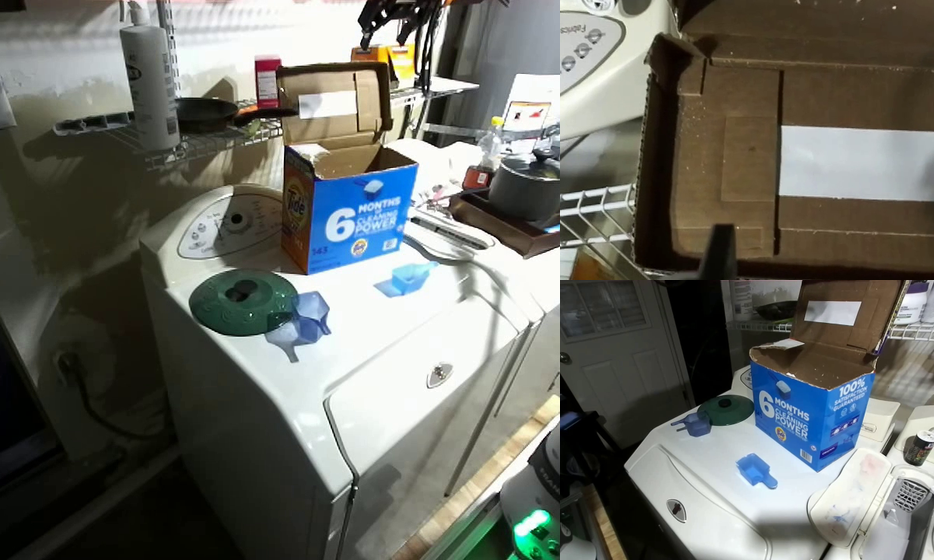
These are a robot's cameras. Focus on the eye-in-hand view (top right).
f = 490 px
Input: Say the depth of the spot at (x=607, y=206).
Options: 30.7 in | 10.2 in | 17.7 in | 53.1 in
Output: 17.7 in
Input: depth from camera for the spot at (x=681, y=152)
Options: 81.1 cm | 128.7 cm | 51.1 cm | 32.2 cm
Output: 32.2 cm
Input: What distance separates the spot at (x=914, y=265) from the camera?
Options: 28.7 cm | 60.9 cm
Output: 28.7 cm
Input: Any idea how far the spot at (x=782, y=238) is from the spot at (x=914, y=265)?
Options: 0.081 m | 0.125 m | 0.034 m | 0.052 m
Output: 0.081 m
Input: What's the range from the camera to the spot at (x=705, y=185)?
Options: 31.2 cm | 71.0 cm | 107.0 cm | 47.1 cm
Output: 31.2 cm
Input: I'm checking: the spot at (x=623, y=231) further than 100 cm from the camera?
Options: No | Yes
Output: No
